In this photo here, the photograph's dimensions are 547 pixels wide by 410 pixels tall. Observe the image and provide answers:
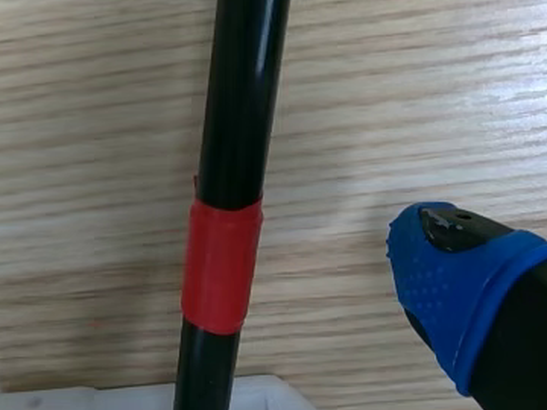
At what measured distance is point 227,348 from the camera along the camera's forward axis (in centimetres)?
11.8

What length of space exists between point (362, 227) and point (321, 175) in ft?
0.06

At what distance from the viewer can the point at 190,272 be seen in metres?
0.11

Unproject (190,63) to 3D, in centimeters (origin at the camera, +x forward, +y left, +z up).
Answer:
(12.0, 1.7, 2.9)

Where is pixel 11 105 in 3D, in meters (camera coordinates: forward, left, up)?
(0.119, 0.055, 0.021)

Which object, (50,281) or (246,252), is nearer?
(246,252)

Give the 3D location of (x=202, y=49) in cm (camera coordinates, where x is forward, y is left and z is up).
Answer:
(11.9, 1.4, 3.1)

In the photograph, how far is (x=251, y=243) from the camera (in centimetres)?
11.1

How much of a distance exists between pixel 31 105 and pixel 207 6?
42 millimetres

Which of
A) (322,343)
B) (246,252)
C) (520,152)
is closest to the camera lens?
(246,252)

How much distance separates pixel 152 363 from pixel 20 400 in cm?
3.7

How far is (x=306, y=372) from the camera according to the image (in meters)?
0.17

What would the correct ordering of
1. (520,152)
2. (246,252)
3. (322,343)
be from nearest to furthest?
(246,252) < (520,152) < (322,343)

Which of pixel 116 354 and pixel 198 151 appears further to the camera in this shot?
pixel 116 354

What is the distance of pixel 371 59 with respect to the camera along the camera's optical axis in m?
0.12

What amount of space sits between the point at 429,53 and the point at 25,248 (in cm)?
10.0

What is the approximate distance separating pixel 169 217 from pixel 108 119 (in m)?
0.03

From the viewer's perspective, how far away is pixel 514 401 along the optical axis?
8.7 cm

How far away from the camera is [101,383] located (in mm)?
159

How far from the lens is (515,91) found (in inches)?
5.24

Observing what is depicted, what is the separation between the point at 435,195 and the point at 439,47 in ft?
0.11

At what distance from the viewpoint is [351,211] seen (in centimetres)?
14.2
